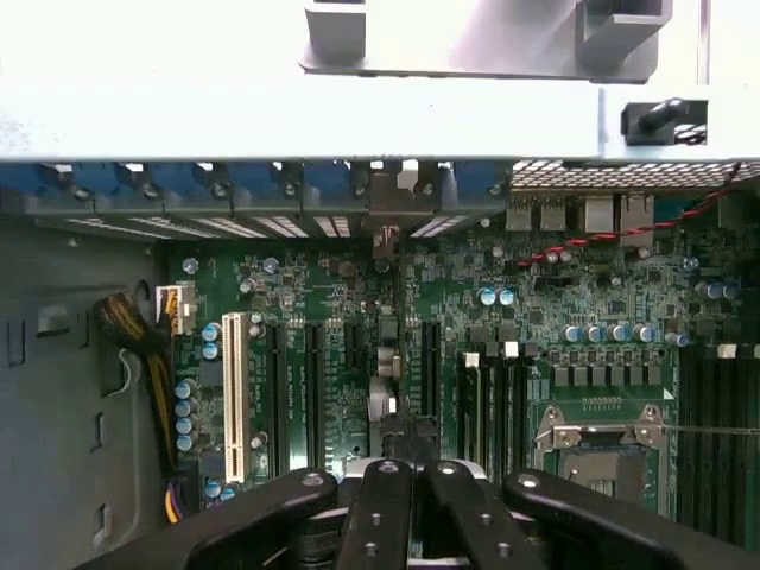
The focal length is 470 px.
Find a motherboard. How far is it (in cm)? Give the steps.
Pixel: (520, 359)
Opposite edges: (173, 357), (683, 369)
Apparent size = sqrt((683 - 173)^2 + (369 - 357)^2) = 510 px
Physical size ≈ 27.7 cm
Depth = focal length * physical size / apparent size = 470 * 27.7 / 510 = 25.5 cm
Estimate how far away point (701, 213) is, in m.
0.24
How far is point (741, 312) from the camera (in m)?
0.26
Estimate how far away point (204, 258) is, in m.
0.24
